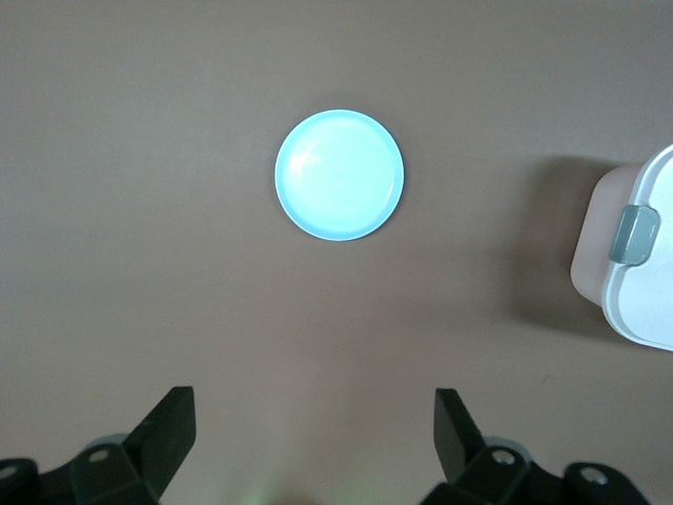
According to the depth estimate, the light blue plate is 59.4 cm from the camera.
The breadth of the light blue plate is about 18.3 cm.
